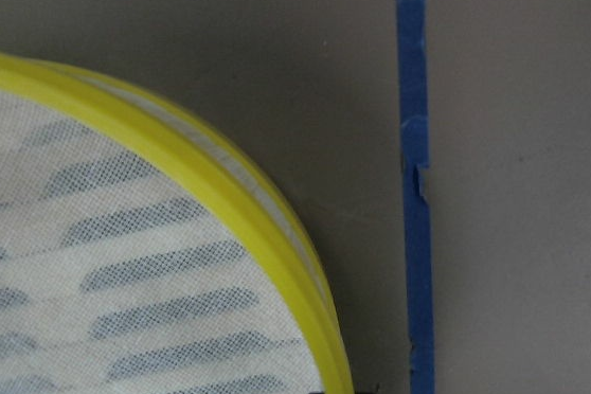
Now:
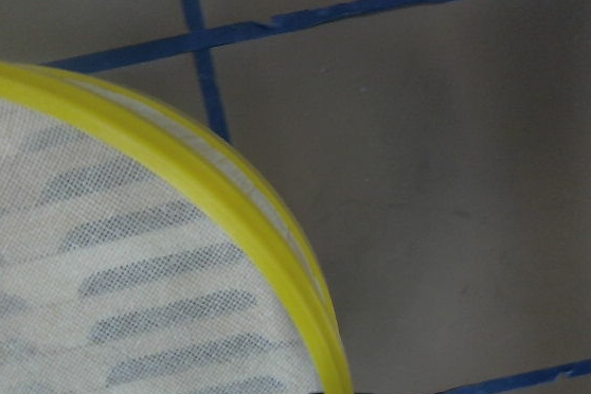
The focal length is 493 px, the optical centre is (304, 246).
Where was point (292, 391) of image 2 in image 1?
moved
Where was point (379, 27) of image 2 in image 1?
out of view
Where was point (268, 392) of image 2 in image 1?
moved
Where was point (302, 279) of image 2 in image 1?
moved
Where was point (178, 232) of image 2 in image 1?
moved
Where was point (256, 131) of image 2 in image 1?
out of view
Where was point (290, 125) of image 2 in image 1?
out of view
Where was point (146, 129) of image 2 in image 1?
moved
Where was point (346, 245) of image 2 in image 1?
out of view
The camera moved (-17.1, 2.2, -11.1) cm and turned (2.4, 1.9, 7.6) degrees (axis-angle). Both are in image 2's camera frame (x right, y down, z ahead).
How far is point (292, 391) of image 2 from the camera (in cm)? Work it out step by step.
In image 1: it moved, so can't triangulate
Depth by eye ≈ 16.5 cm
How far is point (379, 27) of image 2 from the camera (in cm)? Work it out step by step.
In image 1: out of view, so can't triangulate
Depth by eye ≈ 27.4 cm
